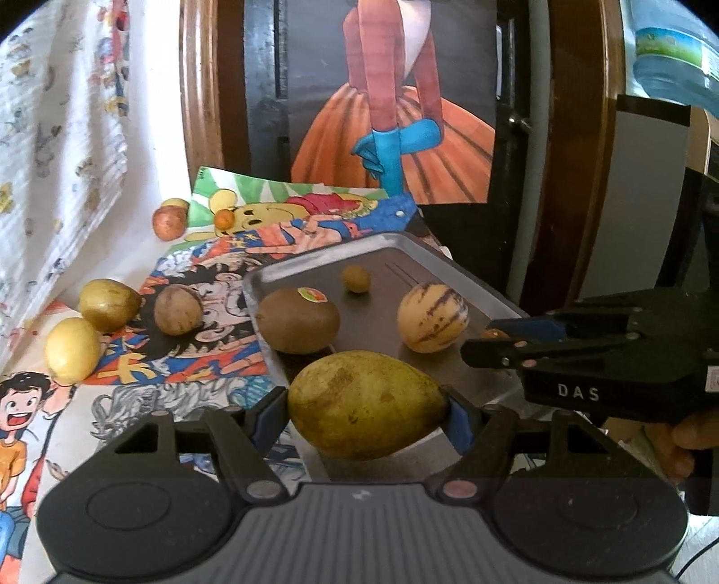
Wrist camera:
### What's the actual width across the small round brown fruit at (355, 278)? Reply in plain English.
From the image, the width of the small round brown fruit at (355, 278) is estimated at 2.8 cm.

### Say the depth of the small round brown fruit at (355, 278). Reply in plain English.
Looking through the camera, the small round brown fruit at (355, 278) is about 31.6 cm away.

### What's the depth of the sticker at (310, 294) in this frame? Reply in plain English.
The camera sees the sticker at (310, 294) at a depth of 23.4 cm.

